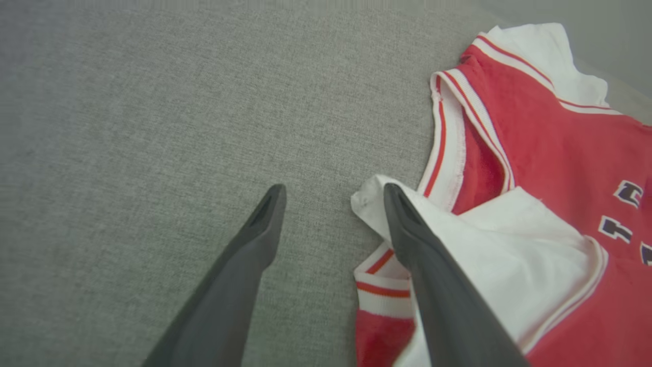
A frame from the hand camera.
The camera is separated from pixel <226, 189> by 12.6 centimeters.
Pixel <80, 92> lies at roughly 12.8 centimeters from the camera.
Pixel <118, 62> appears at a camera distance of 13.9 centimeters.
